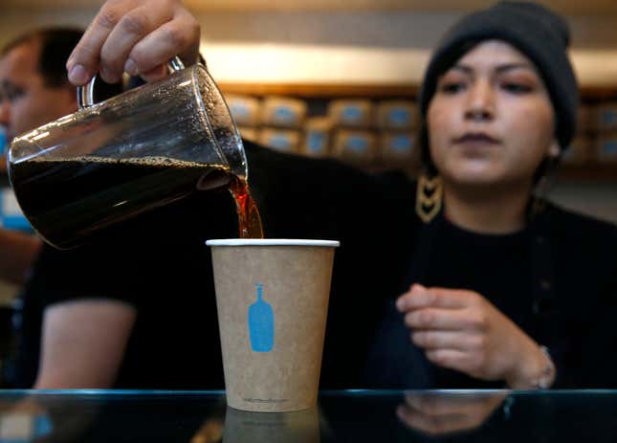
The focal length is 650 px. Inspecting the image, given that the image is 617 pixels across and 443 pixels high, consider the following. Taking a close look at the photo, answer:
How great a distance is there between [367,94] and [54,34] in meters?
1.31

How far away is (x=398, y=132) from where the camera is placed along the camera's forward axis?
240 centimetres

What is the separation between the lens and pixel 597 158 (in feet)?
7.84

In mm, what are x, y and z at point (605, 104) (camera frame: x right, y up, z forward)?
(1076, 423, 2361)

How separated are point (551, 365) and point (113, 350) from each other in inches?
27.7

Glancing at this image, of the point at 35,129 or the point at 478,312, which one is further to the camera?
the point at 478,312

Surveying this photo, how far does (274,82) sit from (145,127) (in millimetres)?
2008

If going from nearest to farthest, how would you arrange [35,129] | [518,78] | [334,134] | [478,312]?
[35,129] → [478,312] → [518,78] → [334,134]

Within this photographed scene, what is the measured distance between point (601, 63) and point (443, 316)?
2120 millimetres

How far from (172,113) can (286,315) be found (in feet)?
0.72

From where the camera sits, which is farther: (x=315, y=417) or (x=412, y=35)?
(x=412, y=35)

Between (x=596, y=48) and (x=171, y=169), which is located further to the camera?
(x=596, y=48)

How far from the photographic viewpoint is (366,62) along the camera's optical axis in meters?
2.72

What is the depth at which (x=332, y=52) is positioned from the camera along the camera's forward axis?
2.74 m

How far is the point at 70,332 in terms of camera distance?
97 centimetres

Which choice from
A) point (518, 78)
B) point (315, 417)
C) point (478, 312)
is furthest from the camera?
point (518, 78)

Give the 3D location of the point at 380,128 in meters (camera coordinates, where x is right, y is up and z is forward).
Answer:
(0.27, 0.35, 2.42)

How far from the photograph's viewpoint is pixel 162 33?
28.9 inches

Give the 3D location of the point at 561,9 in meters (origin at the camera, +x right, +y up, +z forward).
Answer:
(1.05, 0.88, 2.71)

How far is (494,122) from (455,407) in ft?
2.75

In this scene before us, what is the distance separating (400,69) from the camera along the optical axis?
272cm

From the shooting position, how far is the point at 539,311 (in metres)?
1.29

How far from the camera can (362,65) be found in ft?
8.94
